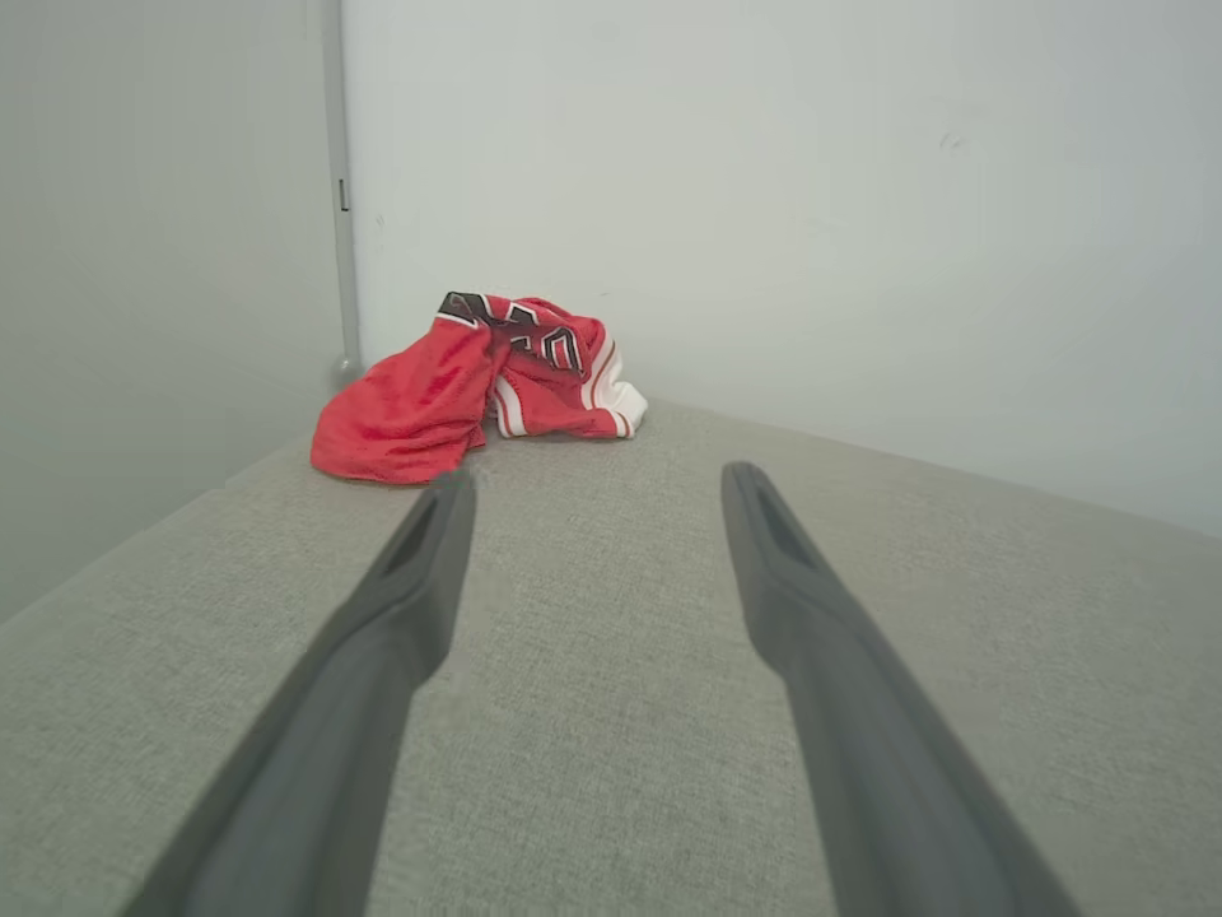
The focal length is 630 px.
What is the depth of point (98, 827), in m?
0.199
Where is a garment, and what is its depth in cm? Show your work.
Position in the image: (516, 361)
Endpoints: (321, 412), (616, 348)
Size in pixels = √((616 − 321)² + (412 − 348)²) = 302 px
Actual size ≈ 22.5 cm
Depth = focal length × actual size / size in pixels = 630 × 22.5 / 302 = 46.9 cm
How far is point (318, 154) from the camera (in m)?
0.693
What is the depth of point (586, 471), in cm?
41.1
